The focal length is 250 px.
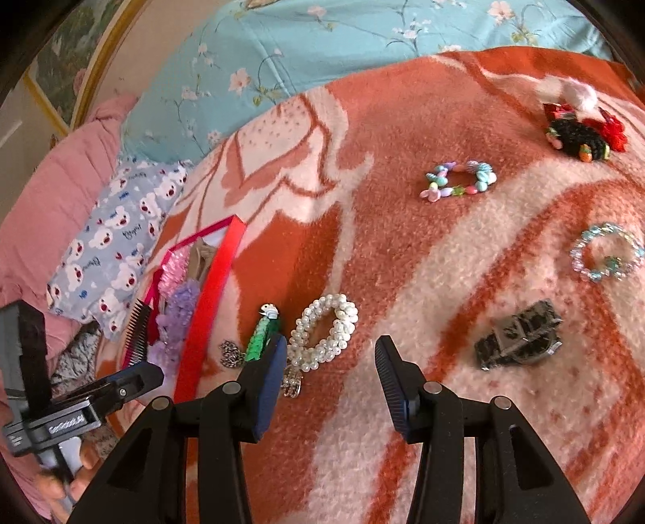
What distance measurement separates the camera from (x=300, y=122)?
41.4 centimetres

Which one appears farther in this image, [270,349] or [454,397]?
[270,349]

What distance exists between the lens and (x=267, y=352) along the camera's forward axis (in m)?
0.10

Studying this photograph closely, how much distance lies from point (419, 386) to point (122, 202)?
751 mm

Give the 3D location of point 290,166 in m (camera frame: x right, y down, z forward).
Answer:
(-0.062, -0.185, 0.386)

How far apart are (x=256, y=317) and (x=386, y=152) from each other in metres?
0.25

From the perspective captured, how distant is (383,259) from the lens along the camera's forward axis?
0.649ft

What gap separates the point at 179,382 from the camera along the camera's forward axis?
0.21 m

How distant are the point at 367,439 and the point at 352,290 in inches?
4.57

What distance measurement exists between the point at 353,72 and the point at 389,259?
1.386 ft

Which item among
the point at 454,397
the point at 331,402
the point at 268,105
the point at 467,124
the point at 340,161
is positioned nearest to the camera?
the point at 454,397

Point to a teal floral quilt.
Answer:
[323,48]

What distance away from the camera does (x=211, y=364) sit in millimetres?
244

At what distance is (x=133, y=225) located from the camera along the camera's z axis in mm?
496

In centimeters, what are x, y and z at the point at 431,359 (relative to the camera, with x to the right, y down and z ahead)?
(5.9, 4.7, 12.7)

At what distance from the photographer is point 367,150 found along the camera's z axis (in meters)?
0.31

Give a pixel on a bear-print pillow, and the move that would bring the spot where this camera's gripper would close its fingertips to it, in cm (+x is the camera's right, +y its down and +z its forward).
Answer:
(117, 246), offset (-53.1, -11.4, 33.0)

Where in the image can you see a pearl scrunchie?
(327, 330)

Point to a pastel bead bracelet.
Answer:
[459, 181]

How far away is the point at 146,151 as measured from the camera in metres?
0.58

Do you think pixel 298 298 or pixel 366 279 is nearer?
pixel 366 279

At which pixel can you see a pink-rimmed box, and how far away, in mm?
[210, 290], 279 mm

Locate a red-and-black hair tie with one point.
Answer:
(580, 133)
